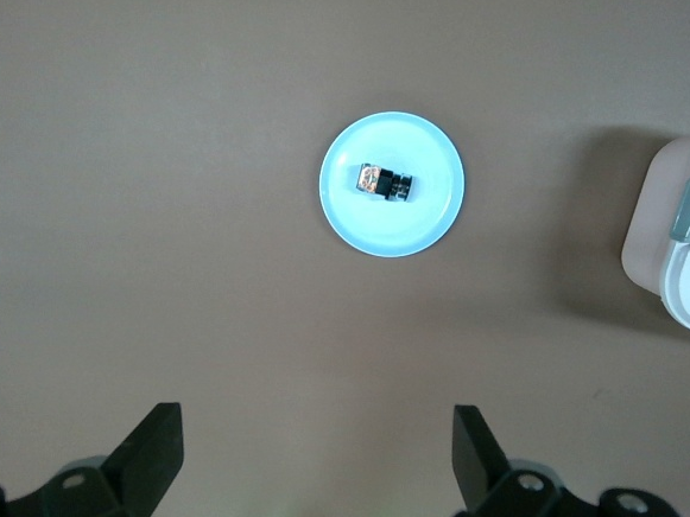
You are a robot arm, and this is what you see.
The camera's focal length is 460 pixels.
- Please report the distance between the lens and the spot at [48, 377].
1. 141.1 centimeters
2. 68.8 centimeters
3. 593.2 centimeters
4. 289.3 centimeters
- 2. 68.8 centimeters
- Work out how far the spot at [548, 49] is from the camera's viewpoint.
1. 28.2 centimeters
2. 115.5 centimeters
3. 57.1 centimeters
4. 13.9 centimeters
- 3. 57.1 centimeters
- distance camera the spot at [103, 293]
1. 15.6 centimeters
2. 7.6 centimeters
3. 66.1 centimeters
4. 32.1 centimeters
- 3. 66.1 centimeters
- What's the z-distance of the spot at [219, 483] from the camera?
1. 32.6 centimeters
2. 70.1 centimeters
- 2. 70.1 centimeters
